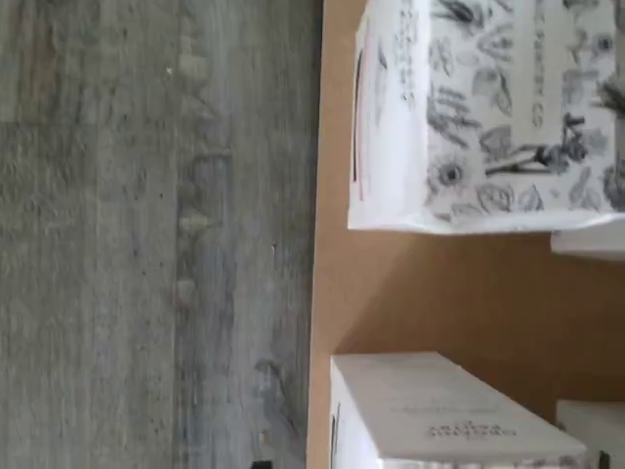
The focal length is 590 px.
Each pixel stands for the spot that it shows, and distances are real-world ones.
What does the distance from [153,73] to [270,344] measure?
20.7 cm

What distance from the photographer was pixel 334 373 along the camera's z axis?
0.331m

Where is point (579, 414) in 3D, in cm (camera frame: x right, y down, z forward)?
(14.8, 9.7, 33.9)

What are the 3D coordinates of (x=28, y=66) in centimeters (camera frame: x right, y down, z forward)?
(-20.0, -12.2, 40.5)

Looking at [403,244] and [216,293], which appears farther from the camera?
[216,293]

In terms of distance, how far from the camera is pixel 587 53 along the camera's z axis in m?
0.174

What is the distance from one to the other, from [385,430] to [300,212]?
245mm

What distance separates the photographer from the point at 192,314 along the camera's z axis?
1.367ft

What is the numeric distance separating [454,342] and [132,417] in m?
0.227

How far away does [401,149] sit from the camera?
20.5 cm

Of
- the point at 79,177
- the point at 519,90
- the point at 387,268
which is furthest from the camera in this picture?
the point at 79,177

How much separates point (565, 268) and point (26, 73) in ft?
1.236

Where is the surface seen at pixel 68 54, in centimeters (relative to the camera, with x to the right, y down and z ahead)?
(-17.3, -13.1, 40.8)

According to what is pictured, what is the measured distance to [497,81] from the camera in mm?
174

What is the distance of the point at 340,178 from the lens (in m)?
0.357

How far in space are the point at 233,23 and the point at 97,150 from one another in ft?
0.429

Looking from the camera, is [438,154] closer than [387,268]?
Yes

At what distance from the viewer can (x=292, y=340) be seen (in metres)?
0.424

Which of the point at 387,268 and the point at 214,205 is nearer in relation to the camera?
the point at 387,268

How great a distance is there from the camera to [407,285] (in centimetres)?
35.9

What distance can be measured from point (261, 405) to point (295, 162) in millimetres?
176

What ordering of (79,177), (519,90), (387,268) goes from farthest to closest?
(79,177)
(387,268)
(519,90)

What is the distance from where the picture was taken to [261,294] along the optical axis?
42.2cm
